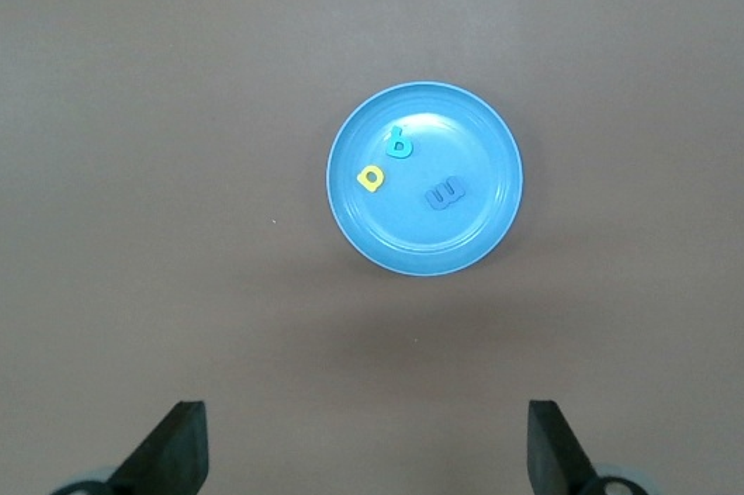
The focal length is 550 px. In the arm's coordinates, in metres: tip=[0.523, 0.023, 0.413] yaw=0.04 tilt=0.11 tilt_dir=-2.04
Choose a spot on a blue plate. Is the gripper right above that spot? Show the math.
Blue plate: pixel (425, 179)
Where the gripper would land: (414, 196)
Offset right in the image: about 0.013 m
Offset up in the image: about 0.018 m
Image right, in the arm's axes = (cos(yaw), sin(yaw)) = (cos(0.04), sin(0.04)) = (0.999, 0.040)
Image up, in the arm's axes = (-sin(yaw), cos(yaw)) = (-0.040, 0.999)
Move = offset right * image right + offset up * image up = 0.013 * (0.999, 0.040) + 0.018 * (-0.040, 0.999) = (0.012, 0.019) m
Goal = tip + move = (0.523, 0.023) + (0.012, 0.019) = (0.535, 0.042) m
Distance to move = sqrt(0.012^2 + 0.019^2) = 0.022 m
Lined up (within 0.02 m)? 0.022 >= 0.02, so no
